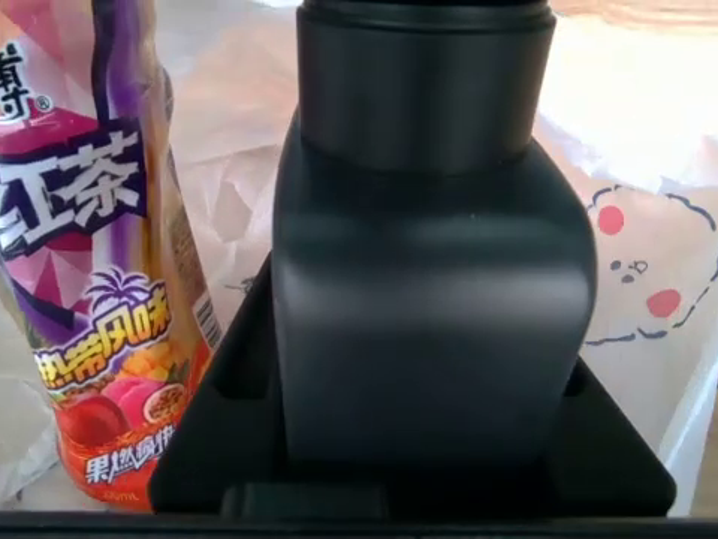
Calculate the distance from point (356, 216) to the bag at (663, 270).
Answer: Roughly 14.7cm.
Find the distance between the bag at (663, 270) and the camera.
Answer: I'd say 16.5cm.
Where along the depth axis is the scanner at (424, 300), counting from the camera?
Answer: I'd say 5.6cm.
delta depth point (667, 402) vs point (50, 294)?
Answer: Point (667, 402) is farther by 2.7cm.
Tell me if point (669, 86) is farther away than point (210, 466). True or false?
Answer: True
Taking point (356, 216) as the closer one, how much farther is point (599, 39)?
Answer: by 26.6cm
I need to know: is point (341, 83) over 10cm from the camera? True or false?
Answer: False
